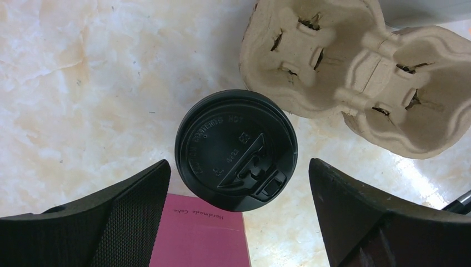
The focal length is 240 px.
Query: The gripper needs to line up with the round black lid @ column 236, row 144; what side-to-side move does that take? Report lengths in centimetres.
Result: 0.2 cm to the left
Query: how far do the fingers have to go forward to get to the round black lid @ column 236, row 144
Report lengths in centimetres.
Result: Approximately 1.9 cm
